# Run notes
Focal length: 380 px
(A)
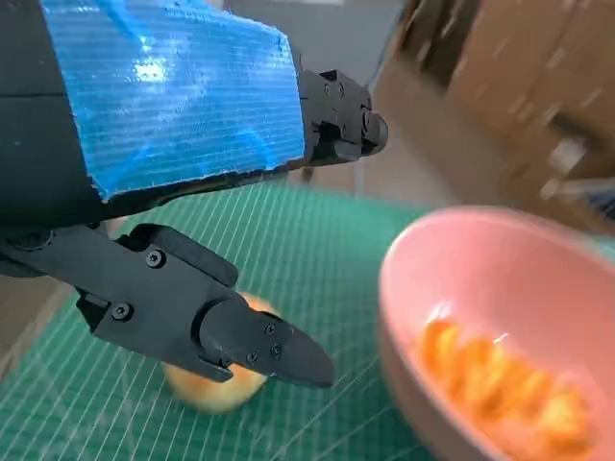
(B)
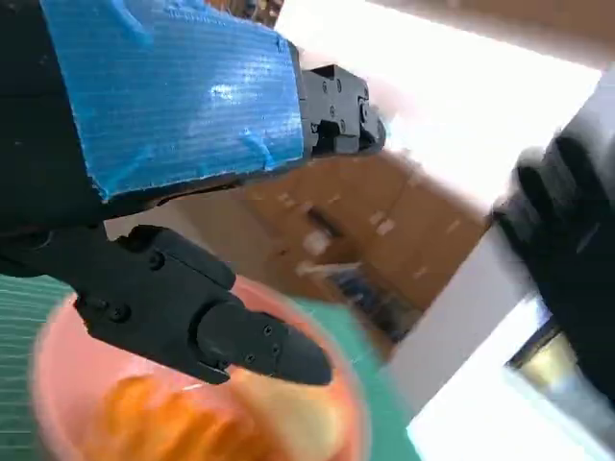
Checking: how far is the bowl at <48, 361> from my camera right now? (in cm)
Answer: approx. 17.8 cm
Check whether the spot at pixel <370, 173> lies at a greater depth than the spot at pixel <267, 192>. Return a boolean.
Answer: false
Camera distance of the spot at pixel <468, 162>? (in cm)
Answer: approx. 176.0 cm
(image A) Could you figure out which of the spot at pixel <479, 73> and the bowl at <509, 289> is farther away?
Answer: the spot at pixel <479, 73>
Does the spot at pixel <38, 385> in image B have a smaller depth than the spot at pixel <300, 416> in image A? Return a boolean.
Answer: true
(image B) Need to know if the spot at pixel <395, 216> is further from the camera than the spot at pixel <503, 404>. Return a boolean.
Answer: true
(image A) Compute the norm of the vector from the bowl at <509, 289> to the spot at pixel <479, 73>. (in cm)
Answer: approx. 228.5 cm
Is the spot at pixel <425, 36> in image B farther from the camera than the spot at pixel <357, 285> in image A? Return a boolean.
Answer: true
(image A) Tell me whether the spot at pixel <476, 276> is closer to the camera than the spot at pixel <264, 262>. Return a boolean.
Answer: true
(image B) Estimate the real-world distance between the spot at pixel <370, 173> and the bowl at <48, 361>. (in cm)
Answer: approx. 183.1 cm
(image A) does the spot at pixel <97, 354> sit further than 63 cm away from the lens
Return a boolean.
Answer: false
